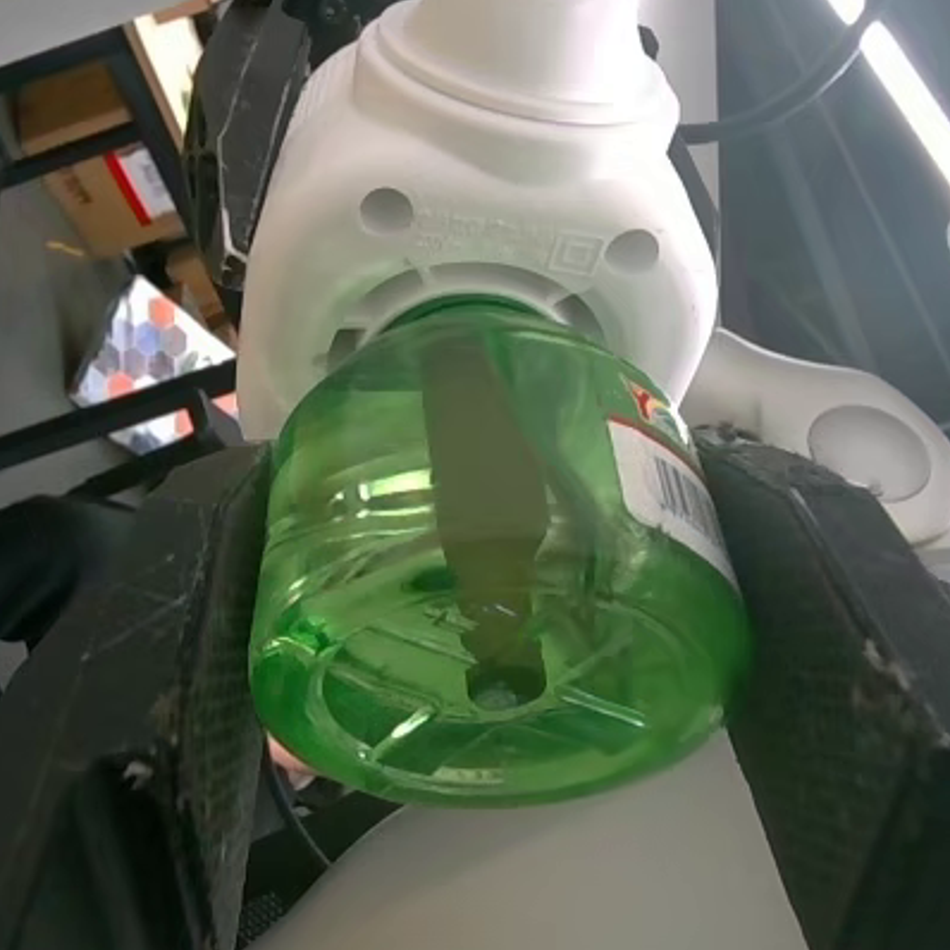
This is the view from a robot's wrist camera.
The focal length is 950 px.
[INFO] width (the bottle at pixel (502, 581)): 3.7 centimeters
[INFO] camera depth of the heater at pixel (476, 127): 8.9 centimeters
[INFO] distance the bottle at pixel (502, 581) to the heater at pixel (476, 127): 4.3 centimeters
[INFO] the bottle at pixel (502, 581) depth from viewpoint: 7.1 centimeters
